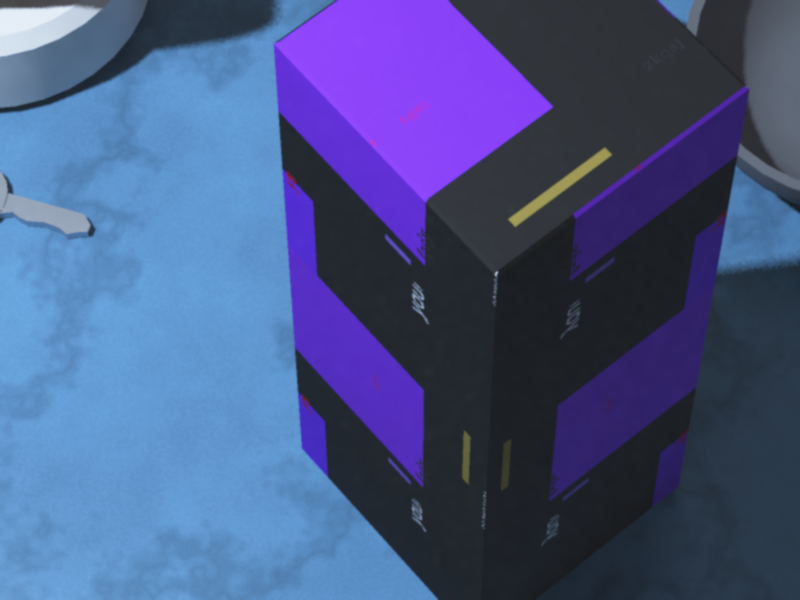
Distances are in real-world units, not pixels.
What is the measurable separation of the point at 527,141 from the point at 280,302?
22.6 cm

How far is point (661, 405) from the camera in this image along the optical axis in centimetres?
81.0

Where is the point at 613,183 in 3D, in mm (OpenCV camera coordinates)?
(44, -24, 679)

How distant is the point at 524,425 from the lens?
2.459 ft

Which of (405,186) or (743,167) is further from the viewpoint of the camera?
(743,167)

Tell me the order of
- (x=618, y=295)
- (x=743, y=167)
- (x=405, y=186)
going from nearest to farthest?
(x=405, y=186), (x=618, y=295), (x=743, y=167)

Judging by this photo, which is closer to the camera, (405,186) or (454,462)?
(405,186)

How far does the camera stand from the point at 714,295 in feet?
2.952

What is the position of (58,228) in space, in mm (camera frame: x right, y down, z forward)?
(-95, -20, 907)

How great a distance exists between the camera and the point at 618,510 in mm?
850

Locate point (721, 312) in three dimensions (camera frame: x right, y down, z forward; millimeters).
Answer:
(88, 3, 897)

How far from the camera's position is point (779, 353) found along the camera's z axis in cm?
89.1

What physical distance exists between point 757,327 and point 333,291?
170 mm

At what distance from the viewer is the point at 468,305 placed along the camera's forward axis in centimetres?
69.5

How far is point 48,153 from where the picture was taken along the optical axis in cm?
92.1

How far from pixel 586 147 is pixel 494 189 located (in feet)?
0.071

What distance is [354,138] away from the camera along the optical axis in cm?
69.0

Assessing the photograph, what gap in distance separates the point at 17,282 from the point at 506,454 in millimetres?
200

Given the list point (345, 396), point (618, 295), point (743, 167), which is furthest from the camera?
point (743, 167)

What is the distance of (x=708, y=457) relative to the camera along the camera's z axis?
877 mm

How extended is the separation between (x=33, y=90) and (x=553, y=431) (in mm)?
224

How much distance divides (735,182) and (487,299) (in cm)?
24.7

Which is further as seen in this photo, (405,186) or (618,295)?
(618,295)
